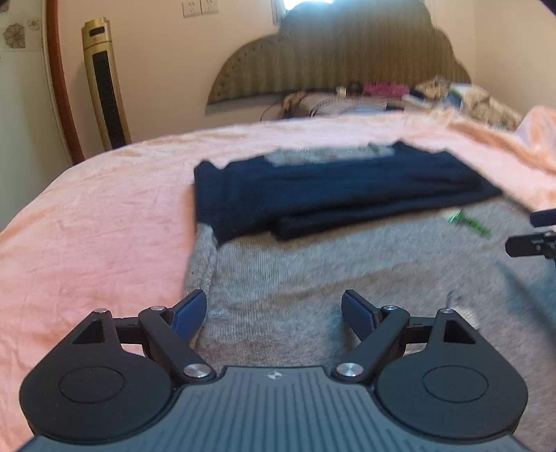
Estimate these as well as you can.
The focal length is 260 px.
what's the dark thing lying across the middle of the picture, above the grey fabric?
it's a piece of navy blue cloth.
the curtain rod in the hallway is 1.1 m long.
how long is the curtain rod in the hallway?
1.1 m long
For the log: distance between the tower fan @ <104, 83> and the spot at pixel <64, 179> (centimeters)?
Estimated: 61.8 cm.
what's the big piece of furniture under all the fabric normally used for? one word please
sleeping
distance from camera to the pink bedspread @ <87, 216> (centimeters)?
Around 27.9 cm.
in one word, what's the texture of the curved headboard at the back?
ribbed
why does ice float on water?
ice floats because it's less dense than liquid water.
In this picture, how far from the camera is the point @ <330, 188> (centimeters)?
It's about 25.4 cm away.
